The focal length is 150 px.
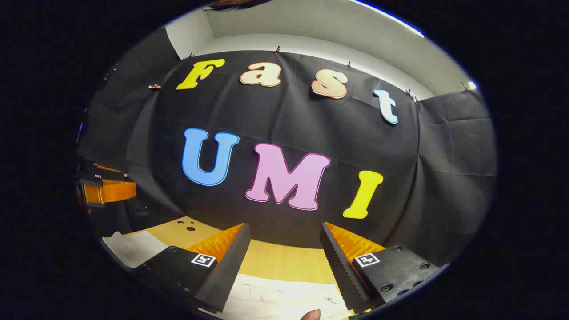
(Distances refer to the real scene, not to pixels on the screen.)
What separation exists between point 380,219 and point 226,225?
2.868ft

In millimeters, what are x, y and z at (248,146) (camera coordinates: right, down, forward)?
(-159, -82, 599)

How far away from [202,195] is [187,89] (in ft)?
2.25

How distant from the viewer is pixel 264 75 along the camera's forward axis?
589 mm

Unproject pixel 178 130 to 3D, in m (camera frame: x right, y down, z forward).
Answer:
(-0.565, -0.202, 0.576)

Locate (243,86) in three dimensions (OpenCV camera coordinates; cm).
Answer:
(-20.7, -43.4, 58.3)

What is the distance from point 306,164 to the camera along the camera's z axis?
60.0 cm

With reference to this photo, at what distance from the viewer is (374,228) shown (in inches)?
25.42

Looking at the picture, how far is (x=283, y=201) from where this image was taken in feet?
2.03

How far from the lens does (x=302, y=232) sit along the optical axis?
646 mm

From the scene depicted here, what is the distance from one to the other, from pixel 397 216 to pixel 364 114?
741mm

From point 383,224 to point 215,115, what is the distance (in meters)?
1.16

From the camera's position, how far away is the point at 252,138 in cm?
59.9

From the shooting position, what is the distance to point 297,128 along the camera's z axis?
599 mm

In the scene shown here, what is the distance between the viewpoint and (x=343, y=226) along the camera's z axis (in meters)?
0.64

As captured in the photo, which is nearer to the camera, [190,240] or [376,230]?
[190,240]

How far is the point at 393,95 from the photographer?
0.60 metres

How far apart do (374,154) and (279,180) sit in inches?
19.29

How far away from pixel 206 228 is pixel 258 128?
69.0cm
